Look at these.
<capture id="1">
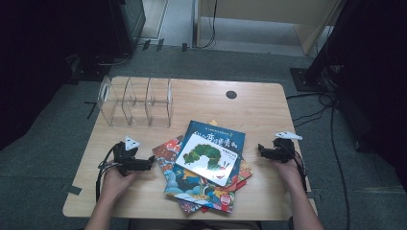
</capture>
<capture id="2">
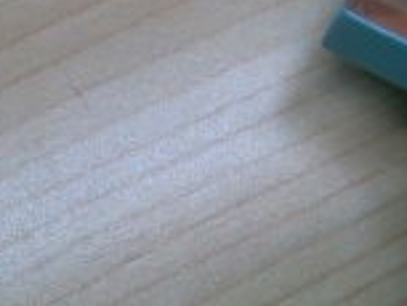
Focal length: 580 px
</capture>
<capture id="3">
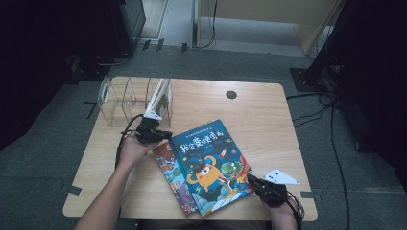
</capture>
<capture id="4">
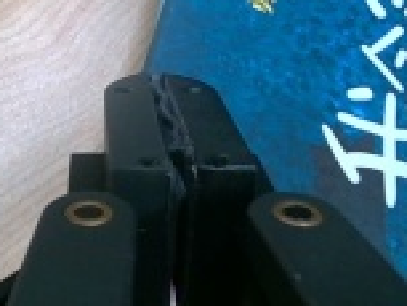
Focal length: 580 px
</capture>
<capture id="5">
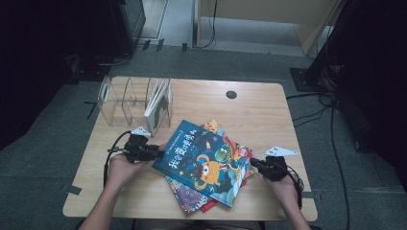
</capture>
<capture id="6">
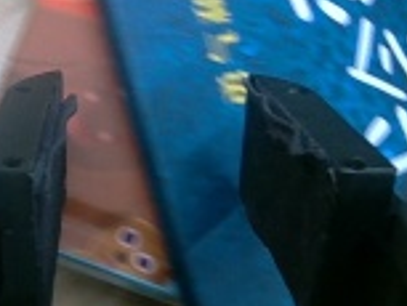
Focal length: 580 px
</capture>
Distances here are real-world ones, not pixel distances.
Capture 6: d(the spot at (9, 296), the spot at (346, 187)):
45 mm
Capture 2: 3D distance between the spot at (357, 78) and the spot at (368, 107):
6 mm
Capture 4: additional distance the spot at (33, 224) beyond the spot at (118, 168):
57 mm
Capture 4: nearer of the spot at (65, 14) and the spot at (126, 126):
The spot at (126, 126)
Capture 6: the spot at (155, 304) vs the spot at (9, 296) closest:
The spot at (9, 296)
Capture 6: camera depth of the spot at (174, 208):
109 mm
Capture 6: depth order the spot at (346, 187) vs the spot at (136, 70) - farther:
The spot at (136, 70)
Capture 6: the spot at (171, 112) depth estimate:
107 mm
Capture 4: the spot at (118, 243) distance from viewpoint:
67 mm
